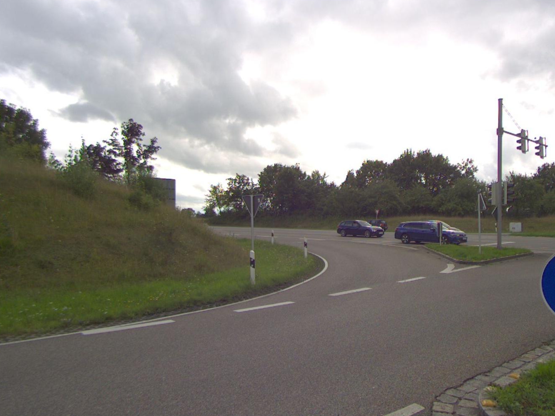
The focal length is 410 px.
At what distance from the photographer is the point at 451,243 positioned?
21.5 m

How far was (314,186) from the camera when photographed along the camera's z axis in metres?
73.2

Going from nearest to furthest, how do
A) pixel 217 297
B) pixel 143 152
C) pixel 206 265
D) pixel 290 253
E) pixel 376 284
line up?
1. pixel 217 297
2. pixel 376 284
3. pixel 206 265
4. pixel 290 253
5. pixel 143 152

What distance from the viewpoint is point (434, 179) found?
236 feet

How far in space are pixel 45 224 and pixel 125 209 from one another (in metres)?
3.92

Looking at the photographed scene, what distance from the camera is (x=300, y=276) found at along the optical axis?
1332 centimetres

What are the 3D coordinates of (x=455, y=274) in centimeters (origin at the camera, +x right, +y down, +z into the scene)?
(565, 202, 1264)

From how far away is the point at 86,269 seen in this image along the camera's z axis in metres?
12.1

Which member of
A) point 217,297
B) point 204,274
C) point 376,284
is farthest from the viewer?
point 204,274

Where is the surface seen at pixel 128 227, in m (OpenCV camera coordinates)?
(-5.61, 0.72, 15.95)

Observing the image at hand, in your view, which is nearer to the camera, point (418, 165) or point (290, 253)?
point (290, 253)

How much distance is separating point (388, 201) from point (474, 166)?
924 inches

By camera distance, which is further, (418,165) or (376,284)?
(418,165)

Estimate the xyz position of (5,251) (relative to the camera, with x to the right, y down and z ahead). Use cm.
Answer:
(-718, 112, 1135)

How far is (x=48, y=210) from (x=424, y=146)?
70253mm

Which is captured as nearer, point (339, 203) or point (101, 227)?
point (101, 227)

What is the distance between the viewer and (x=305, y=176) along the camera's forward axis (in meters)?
74.0

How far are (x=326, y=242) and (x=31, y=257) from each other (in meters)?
18.4

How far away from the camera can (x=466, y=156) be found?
74.4m

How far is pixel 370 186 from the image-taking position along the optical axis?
63.7 metres

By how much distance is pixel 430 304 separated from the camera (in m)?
8.24

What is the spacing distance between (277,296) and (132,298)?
3.41 m

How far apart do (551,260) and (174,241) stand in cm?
1511
